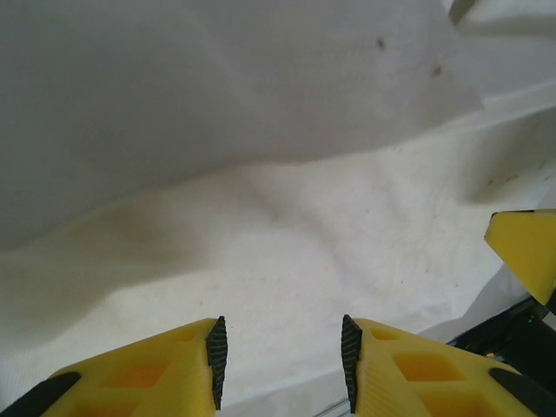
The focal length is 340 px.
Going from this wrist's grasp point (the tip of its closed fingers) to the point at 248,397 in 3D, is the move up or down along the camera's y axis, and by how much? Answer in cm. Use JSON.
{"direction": "down", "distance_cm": 7.5}

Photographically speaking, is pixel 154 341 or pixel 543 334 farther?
pixel 543 334

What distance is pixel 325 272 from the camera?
0.161 metres

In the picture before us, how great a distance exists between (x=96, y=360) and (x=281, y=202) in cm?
7.3

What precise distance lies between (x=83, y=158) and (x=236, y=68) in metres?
0.044

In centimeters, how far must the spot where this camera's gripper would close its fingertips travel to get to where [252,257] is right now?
4.1

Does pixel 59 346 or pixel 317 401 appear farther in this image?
pixel 317 401

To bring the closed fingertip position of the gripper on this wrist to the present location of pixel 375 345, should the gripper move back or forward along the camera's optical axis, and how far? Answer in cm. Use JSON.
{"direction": "back", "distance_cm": 2.0}

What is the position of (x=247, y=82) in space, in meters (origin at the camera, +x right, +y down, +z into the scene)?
(-0.008, -0.033, 0.090)

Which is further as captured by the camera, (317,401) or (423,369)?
(317,401)

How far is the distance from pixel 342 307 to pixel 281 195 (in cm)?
9.8

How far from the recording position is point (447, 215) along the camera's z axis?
189 millimetres

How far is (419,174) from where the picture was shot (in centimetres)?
15.3

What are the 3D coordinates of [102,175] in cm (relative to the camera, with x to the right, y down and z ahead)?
(-4.4, -0.8, 8.6)

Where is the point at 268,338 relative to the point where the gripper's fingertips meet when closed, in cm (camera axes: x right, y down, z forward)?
(-0.7, 3.0, 7.7)

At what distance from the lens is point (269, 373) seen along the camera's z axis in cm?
19.4

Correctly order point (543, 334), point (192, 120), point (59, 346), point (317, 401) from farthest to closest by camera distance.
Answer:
point (543, 334)
point (317, 401)
point (59, 346)
point (192, 120)

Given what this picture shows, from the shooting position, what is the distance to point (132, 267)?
0.106m

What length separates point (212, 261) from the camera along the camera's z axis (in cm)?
12.1

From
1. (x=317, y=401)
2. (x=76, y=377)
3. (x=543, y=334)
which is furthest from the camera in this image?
(x=543, y=334)

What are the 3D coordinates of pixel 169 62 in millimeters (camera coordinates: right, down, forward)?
(-25, -34, 79)

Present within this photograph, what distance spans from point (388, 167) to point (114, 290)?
0.111 meters

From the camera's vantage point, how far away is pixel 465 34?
118mm

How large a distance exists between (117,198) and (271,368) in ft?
0.464

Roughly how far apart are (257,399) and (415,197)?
15.0 cm

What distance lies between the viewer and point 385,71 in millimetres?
110

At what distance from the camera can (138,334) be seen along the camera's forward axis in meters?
0.124
